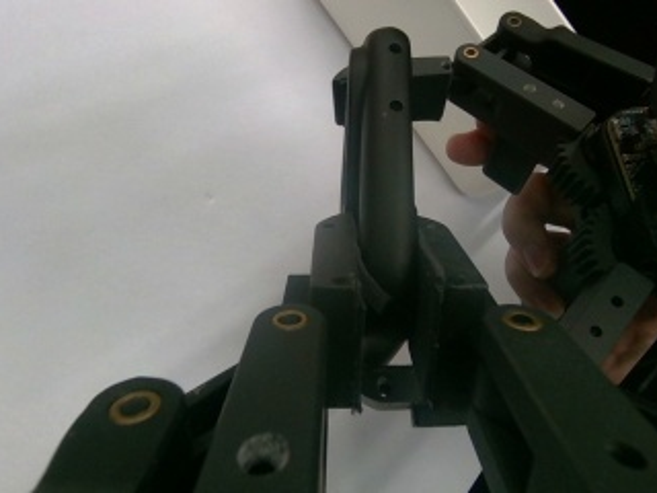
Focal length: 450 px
By my estimate, pixel 514,461 is 6.4 centimetres from the camera.
The case @ 384,155 and pixel 462,116 are 23.2 centimetres apart.
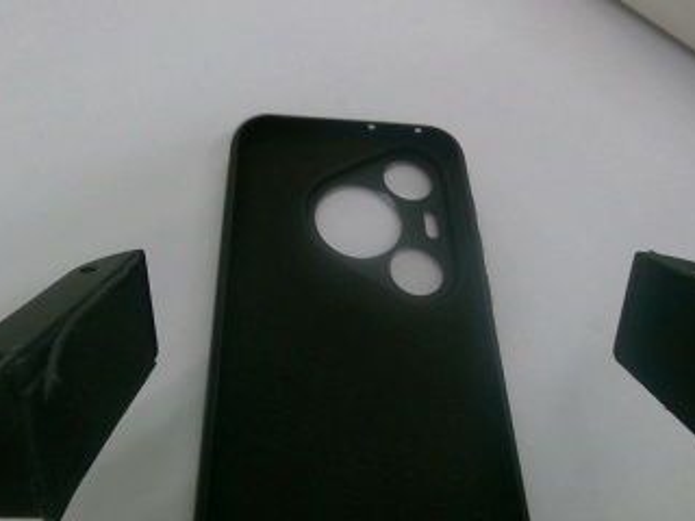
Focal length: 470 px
By my estimate, the black phone case @ 352,337 is 13.6 centimetres from the camera.
Pixel 168,27 and pixel 596,168 are 18.1 centimetres apart.
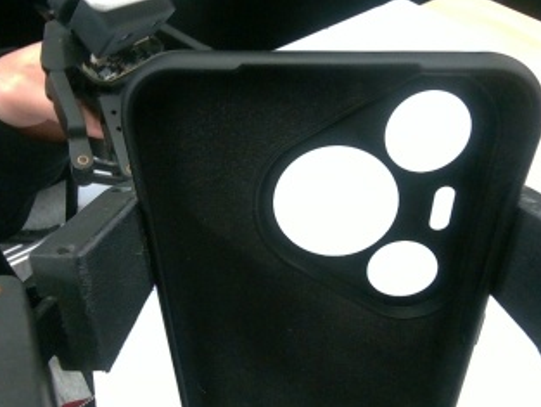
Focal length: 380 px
By my estimate, the case @ 265,335 is 8.8 centimetres from the camera.
The case @ 265,335 and pixel 118,49 are 17.5 centimetres apart.
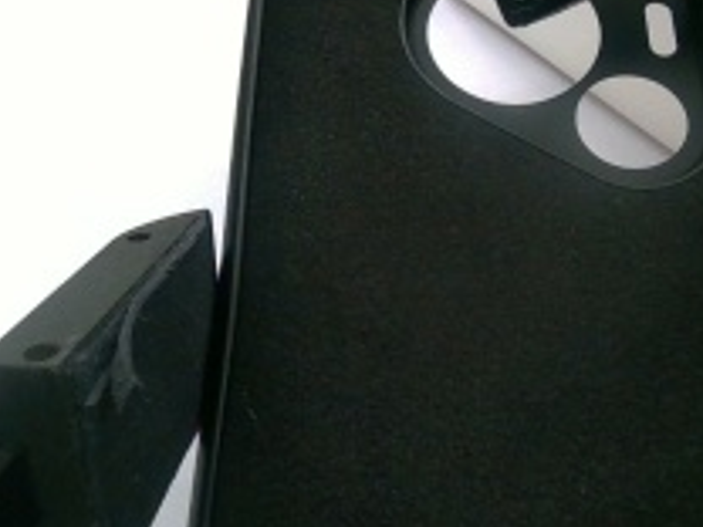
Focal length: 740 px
By my estimate, the case @ 495,410 is 8.3 centimetres from the camera.
Pixel 512,400 and the case @ 495,410 are 0.2 centimetres apart.
